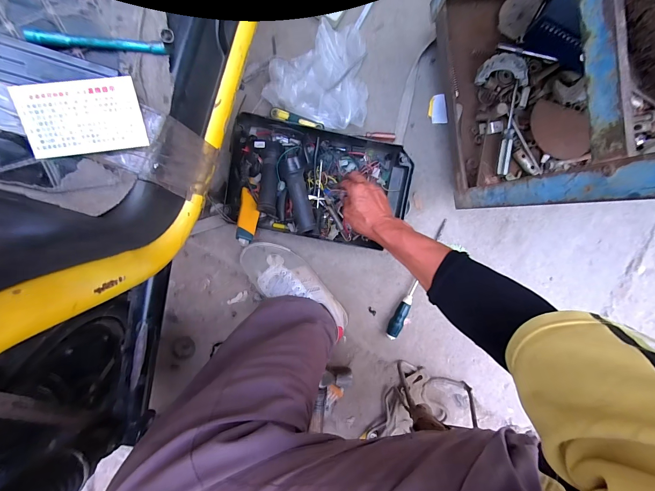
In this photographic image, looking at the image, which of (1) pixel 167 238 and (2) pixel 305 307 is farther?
(2) pixel 305 307

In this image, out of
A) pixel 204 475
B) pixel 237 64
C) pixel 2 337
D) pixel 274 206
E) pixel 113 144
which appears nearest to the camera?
pixel 2 337

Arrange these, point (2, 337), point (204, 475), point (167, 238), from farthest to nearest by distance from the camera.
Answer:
1. point (167, 238)
2. point (204, 475)
3. point (2, 337)

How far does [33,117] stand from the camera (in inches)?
9.45

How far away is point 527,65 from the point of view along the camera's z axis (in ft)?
1.803

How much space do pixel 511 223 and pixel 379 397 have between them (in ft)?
1.649

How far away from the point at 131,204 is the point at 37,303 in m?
0.113

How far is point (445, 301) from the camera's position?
0.404m

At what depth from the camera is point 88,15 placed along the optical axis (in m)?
0.255

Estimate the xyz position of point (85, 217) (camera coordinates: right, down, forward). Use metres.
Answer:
(-0.196, -0.023, 0.241)

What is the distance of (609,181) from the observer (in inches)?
11.01

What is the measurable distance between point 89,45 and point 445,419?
0.867 m

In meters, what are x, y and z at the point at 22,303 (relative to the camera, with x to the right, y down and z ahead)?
(-0.184, 0.035, 0.181)

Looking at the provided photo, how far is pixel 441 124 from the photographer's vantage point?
0.641m

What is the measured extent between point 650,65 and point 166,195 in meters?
0.470

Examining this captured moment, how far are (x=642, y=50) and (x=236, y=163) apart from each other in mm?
549

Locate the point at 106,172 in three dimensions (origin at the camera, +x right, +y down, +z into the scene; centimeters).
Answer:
(-19.3, -6.3, 25.9)

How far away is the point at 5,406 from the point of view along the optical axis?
0.289 meters

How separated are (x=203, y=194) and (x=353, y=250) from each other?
375 millimetres

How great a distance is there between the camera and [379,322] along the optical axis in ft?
2.235

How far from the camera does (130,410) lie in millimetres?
418

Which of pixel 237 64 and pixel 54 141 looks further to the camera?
pixel 237 64

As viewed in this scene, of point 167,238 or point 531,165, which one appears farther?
point 531,165
